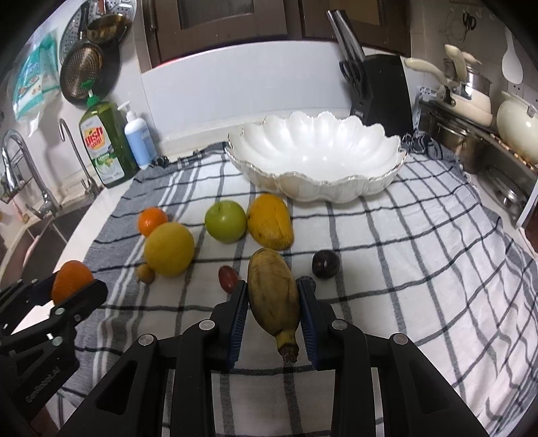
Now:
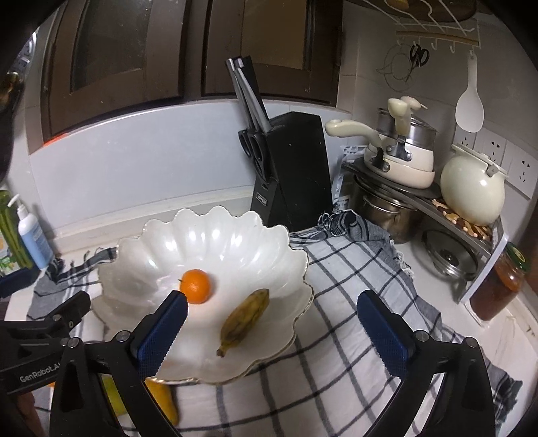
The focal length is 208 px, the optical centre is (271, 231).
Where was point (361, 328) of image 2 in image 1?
[441, 206]
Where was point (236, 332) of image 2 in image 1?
hidden
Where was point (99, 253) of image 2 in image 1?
[213, 145]
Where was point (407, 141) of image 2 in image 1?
[467, 84]
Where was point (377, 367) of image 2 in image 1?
[456, 235]
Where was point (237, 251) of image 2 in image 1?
[343, 141]
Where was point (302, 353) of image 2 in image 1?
[398, 209]
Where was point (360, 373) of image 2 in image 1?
[443, 235]
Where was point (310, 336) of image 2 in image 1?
[402, 201]
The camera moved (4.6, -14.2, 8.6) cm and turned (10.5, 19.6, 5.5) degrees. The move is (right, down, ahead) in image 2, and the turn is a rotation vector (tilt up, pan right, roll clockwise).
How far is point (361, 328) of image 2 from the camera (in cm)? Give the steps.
Same point in image 1: (441, 206)
Lens distortion: too large to triangulate
Depth ≈ 24.7 cm
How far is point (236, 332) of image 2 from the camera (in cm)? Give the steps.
Same point in image 1: hidden, so can't triangulate
Depth ≈ 21.2 cm
